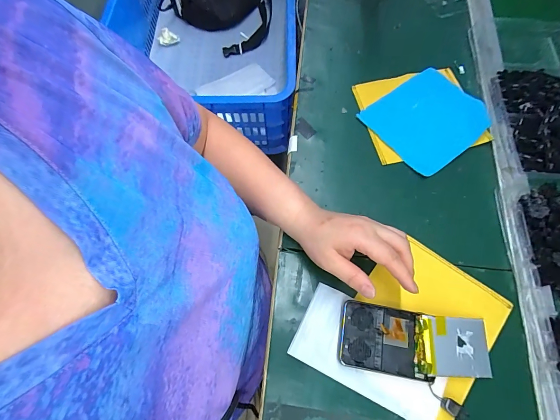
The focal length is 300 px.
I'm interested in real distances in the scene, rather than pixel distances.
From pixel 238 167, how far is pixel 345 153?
16.9 centimetres

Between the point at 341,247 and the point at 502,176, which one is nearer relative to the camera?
the point at 341,247

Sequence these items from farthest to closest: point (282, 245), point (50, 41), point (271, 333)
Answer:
point (282, 245), point (271, 333), point (50, 41)

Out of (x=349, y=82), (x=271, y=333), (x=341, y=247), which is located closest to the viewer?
(x=341, y=247)

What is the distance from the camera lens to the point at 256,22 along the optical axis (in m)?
0.846

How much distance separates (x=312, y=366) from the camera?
33.3 centimetres

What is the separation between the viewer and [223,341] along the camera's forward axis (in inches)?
10.17

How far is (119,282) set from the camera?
0.185 meters

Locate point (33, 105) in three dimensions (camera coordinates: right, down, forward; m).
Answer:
(-0.139, -0.058, 0.167)

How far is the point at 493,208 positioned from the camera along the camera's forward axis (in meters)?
0.414

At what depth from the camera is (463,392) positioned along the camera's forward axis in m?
0.319

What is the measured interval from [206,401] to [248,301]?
0.092 m

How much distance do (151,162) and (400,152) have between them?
0.362 meters

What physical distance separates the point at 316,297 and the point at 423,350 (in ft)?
0.422

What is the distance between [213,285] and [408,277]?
19.1cm

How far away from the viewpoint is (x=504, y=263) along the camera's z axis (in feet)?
1.263

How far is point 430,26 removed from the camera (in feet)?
1.804

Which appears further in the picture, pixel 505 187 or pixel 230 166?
pixel 505 187

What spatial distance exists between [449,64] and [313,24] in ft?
0.812

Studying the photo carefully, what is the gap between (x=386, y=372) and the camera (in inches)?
13.01

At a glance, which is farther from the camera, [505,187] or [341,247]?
[505,187]

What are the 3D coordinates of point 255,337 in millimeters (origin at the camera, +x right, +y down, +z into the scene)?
(-30, 156, 361)

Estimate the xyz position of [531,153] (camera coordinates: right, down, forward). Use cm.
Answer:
(35.6, -8.0, 42.9)
